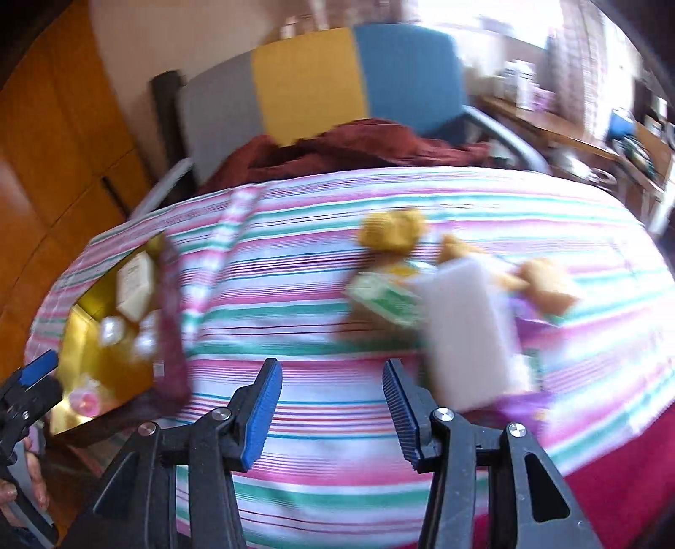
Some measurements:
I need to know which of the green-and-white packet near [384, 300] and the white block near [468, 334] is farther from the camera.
the green-and-white packet

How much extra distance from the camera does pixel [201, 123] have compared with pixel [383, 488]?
approx. 64.0 cm

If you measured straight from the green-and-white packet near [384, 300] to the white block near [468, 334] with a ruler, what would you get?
approx. 8.9 cm

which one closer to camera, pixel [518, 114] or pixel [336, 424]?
pixel [336, 424]

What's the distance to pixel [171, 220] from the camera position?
approx. 47.3 cm

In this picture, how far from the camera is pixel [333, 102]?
approx. 73.0 cm

